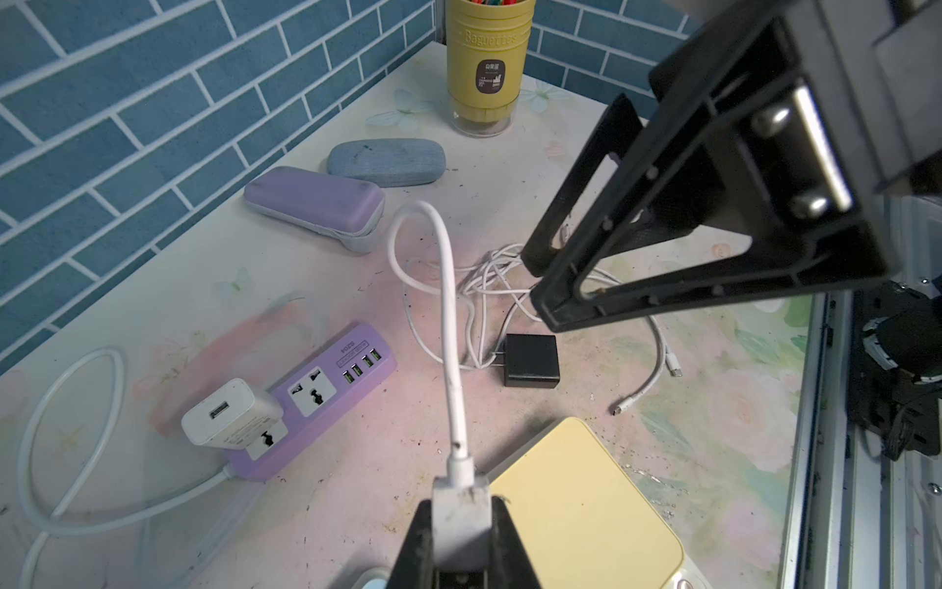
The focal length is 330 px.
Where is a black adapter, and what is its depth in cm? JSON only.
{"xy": [531, 359], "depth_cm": 32.0}
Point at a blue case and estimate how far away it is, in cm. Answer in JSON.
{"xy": [387, 162], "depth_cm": 43.5}
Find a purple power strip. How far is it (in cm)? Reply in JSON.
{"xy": [354, 364], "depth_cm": 31.1}
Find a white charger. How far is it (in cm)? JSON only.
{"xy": [227, 422], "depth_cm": 23.2}
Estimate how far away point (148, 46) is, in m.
0.320
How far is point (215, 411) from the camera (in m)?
0.233
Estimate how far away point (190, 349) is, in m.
0.345
